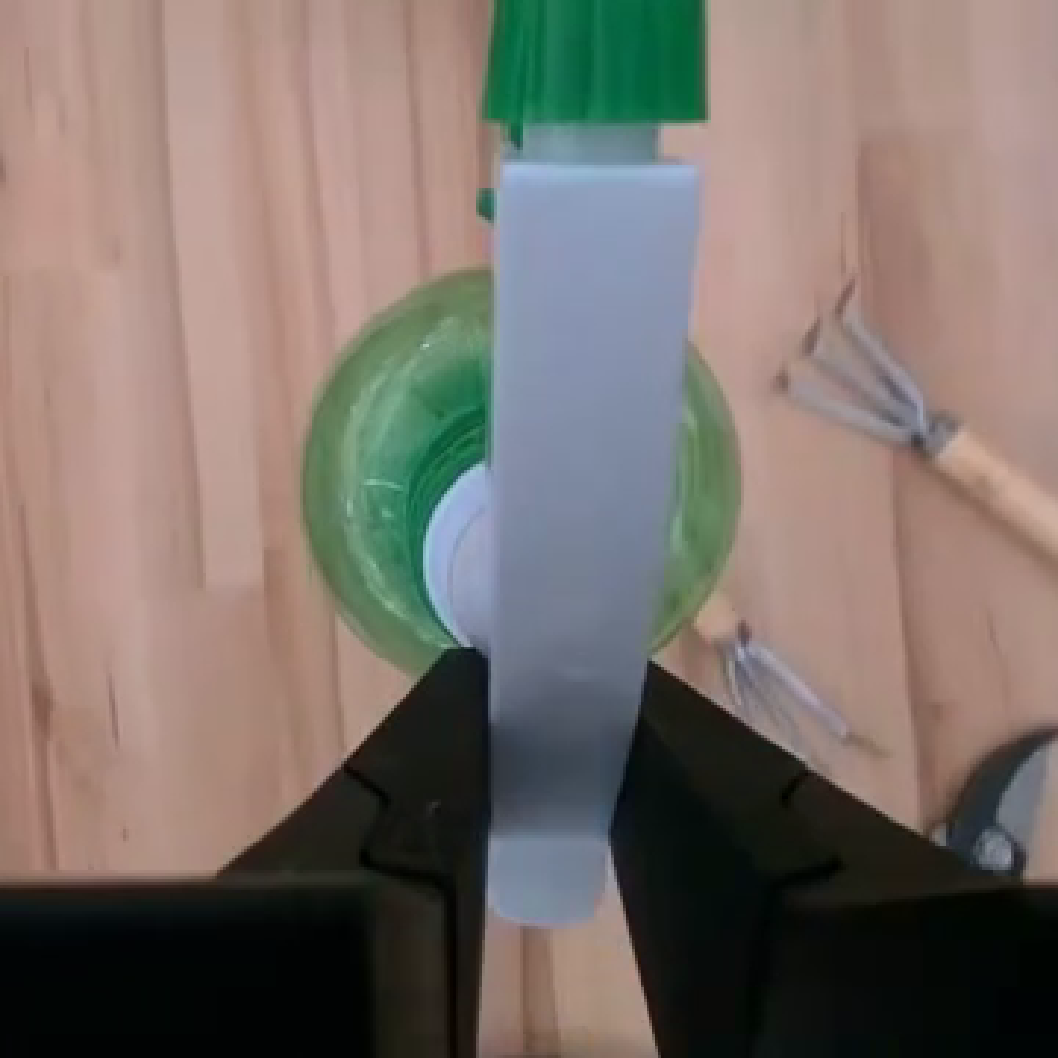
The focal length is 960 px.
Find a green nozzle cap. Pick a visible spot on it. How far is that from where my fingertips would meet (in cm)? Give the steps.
Where the fingertips would meet: at (548, 704), depth ≈ 11.0 cm
Green nozzle cap: at (601, 60), depth ≈ 6.4 cm
Forward = object depth − fingertip depth = 6.4 − 11.0 = -4.6 cm
Right of the fingertips ≈ -0.1 cm
Down from the fingertips ≈ -5.1 cm
Straight-line distance = √(forward² + right² + down²) = √((-4.6)² + (-0.1)² + (-5.1)²) = 6.9 cm
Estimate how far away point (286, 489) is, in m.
0.355
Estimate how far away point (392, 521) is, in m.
0.164
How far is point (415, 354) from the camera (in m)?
0.166
